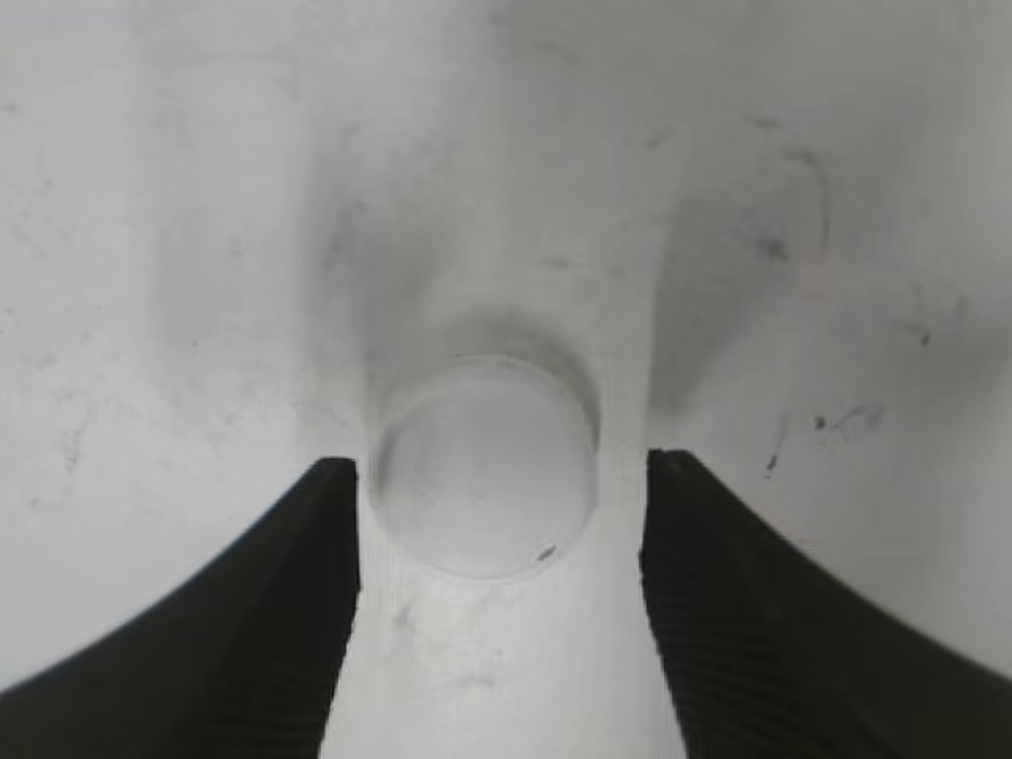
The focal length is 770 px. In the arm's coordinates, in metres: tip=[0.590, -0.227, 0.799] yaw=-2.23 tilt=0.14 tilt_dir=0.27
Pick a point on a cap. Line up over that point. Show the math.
Cap: at (483, 465)
Where the gripper would land: (506, 487)
Gap right in the image ≈ -0.004 m
Gap up in the image ≈ 0.004 m
Image right, in the arm's axes = (cos(yaw), sin(yaw)) = (cos(-2.23), sin(-2.23)) = (-0.612, -0.790)
Image up, in the arm's axes = (-sin(yaw), cos(yaw)) = (0.790, -0.612)
Move = gap right * image right + gap up * image up = -0.004 * (-0.612, -0.790) + 0.004 * (0.790, -0.612) = (0.006, 0.001) m
New position = tip + move = (0.590, -0.227) + (0.006, 0.001) = (0.596, -0.226) m
Distance to move = sqrt(0.006^2 + 0.001^2) = 0.006 m
Lined up already (within 0.02 m)? 0.006 < 0.02, so yes
